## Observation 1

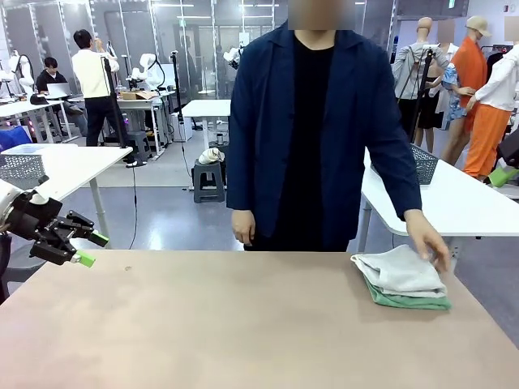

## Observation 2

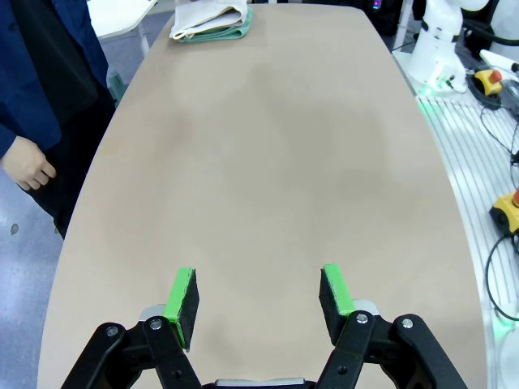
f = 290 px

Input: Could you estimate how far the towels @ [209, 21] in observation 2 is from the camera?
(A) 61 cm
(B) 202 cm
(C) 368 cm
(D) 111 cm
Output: A
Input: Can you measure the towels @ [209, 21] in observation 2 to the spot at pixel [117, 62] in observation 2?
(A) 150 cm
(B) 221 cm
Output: B
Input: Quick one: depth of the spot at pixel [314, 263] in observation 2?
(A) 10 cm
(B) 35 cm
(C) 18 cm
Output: B
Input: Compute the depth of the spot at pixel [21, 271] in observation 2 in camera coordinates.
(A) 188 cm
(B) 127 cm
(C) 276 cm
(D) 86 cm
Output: B
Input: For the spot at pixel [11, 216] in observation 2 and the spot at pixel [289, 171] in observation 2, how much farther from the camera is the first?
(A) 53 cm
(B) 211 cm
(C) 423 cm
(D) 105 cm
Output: D
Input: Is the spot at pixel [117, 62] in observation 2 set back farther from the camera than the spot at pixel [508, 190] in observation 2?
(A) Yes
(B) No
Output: A
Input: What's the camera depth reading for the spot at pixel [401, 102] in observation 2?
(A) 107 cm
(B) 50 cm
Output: B
